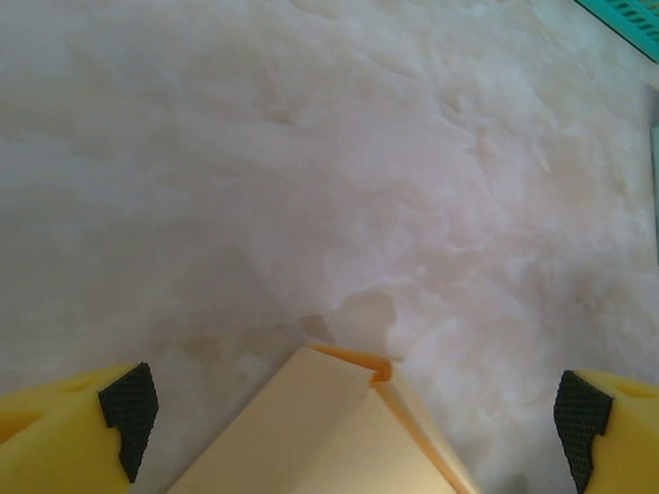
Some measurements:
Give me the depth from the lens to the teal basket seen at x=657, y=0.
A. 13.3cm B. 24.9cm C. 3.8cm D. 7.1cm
B
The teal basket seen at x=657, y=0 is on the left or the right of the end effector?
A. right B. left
A
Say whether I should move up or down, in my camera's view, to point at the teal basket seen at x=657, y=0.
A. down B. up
B
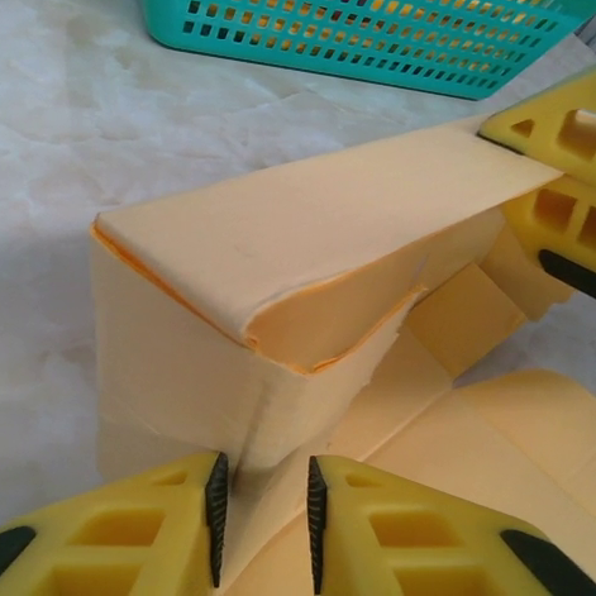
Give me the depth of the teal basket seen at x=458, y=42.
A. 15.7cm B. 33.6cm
B
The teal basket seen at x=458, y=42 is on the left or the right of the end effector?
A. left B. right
B
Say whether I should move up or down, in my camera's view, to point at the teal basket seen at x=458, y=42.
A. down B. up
B
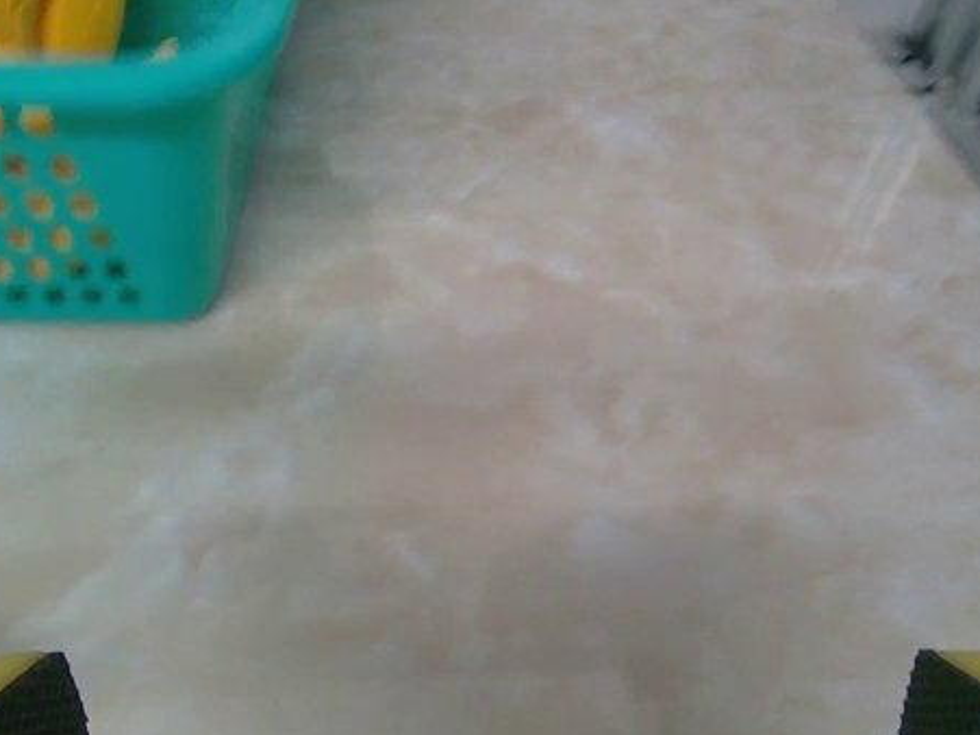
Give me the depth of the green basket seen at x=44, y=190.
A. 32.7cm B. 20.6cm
B
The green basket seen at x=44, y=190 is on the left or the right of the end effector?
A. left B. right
A
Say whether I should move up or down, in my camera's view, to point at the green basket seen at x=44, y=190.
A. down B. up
B
